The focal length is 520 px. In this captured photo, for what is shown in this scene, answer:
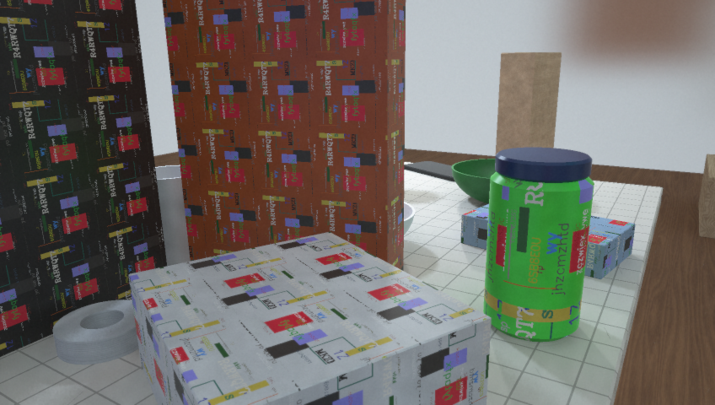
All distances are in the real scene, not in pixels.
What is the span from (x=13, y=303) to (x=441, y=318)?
330 millimetres

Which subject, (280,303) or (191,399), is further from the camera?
(280,303)

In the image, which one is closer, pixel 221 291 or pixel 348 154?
pixel 221 291

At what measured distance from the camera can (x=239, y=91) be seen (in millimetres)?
471

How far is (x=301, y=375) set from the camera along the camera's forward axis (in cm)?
24.3

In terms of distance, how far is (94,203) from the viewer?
1.464ft

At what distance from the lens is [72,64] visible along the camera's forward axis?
0.415 m

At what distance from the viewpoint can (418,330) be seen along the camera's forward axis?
28.2 centimetres

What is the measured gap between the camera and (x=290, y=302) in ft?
1.039

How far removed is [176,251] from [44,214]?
0.162 metres

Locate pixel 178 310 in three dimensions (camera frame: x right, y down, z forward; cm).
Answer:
(-10.7, 6.4, 30.9)

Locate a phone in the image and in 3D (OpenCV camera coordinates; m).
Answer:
(432,170), at (0.144, -0.063, 1.002)

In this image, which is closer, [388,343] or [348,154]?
[388,343]

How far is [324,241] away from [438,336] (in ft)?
0.547

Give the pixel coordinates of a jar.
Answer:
[537,241]

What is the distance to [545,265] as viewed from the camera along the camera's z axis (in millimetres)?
383

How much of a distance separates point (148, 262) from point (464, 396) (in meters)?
0.337

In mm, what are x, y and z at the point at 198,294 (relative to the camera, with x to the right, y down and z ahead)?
(-101, 59, 329)

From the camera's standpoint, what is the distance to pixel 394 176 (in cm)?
46.3
